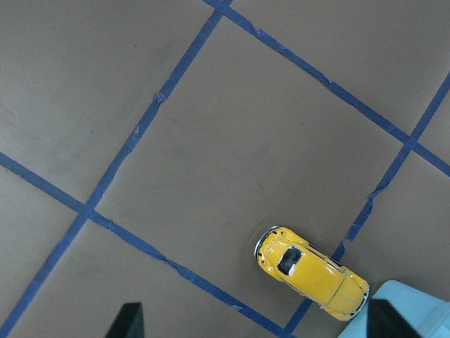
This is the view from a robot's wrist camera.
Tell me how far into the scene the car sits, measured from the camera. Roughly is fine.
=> 34 centimetres
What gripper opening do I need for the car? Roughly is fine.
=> 5 centimetres
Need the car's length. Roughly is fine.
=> 12 centimetres
